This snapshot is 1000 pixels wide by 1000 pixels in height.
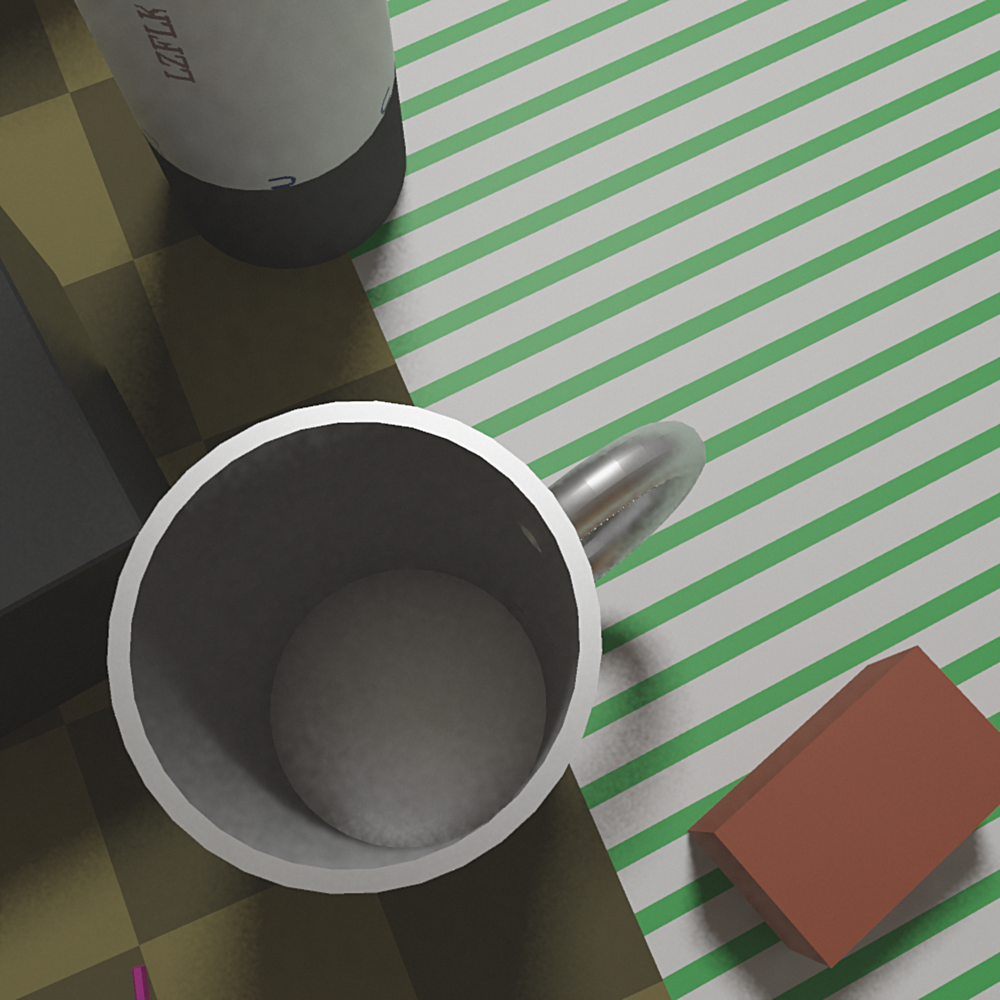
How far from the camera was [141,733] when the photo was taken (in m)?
0.17

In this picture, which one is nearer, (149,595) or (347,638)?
(149,595)

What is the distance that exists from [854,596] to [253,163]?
0.17 meters

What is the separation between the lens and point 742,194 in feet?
1.02

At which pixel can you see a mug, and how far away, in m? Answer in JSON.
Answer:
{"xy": [373, 636], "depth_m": 0.278}

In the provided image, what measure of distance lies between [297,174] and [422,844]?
148 mm

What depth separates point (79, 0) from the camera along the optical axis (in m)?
0.22

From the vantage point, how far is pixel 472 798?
0.883 ft

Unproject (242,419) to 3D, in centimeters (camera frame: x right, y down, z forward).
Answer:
(-6.2, -2.0, 29.5)

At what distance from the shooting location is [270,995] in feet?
0.86

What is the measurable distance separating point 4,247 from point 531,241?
12.7cm

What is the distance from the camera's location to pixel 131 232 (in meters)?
0.31

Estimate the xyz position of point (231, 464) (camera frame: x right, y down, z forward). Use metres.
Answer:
(-0.039, -0.005, 0.176)

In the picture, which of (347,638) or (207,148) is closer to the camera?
(207,148)

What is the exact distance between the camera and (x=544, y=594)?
8.41 inches

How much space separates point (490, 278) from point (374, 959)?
0.533 ft

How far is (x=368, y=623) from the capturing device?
27.9cm

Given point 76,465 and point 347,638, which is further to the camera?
point 347,638
